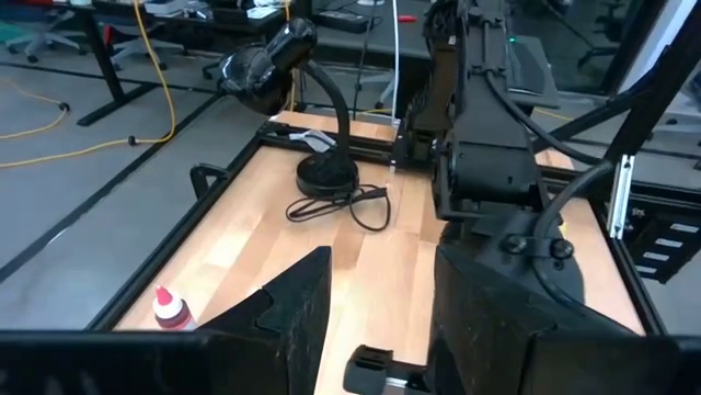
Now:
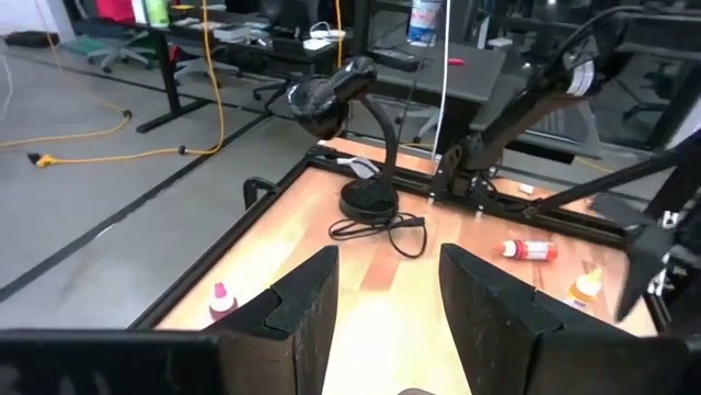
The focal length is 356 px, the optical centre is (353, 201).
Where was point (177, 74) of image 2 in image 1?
[115, 57]
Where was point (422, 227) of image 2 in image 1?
[385, 198]
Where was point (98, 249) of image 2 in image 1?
[51, 257]
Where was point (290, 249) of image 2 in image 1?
[247, 236]
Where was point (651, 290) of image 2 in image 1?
[612, 234]
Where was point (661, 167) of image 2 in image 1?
[617, 110]
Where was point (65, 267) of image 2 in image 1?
[16, 280]
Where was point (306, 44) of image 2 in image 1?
[250, 13]
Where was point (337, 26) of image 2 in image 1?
out of view
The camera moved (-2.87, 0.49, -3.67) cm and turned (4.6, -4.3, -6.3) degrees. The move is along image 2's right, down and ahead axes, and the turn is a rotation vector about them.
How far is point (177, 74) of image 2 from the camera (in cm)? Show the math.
Match in image 1: (115, 57)
Lens distortion: small
Without the rotation = (115, 57) rotated by (-4.6, 4.3, 6.3) degrees = (172, 73)
Parallax in x = 172 - 177 = -5 px, too small to triangulate
Depth ~ 360.1 cm
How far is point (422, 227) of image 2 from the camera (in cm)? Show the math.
Match in image 1: (385, 198)
Lens distortion: small
Without the rotation = (385, 198) rotated by (-4.6, 4.3, 6.3) degrees = (411, 232)
Parallax in x = 411 - 422 = -11 px
Pixels from centre = 411 - 353 = 58 px
Depth = (focal length * move right - pixels from centre * move ahead) / parallax = (356 * (-2.87) - 58 * (-3.67)) / (-11) = (-1021.72 - (-212.86)) / (-11) = -808.86 / (-11) = 73.5 cm
